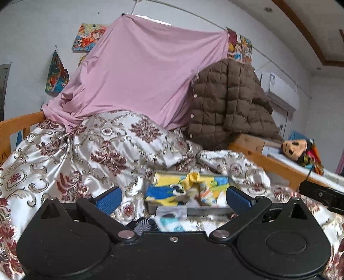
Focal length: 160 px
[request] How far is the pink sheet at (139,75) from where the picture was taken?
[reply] I'd say 43.8 inches.
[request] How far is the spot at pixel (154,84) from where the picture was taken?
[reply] I'd say 46.0 inches.
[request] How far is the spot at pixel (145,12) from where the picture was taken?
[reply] I'd say 43.3 inches.
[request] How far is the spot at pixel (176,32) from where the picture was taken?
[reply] I'd say 45.0 inches.
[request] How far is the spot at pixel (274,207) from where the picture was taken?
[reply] I'd say 3.0 inches.
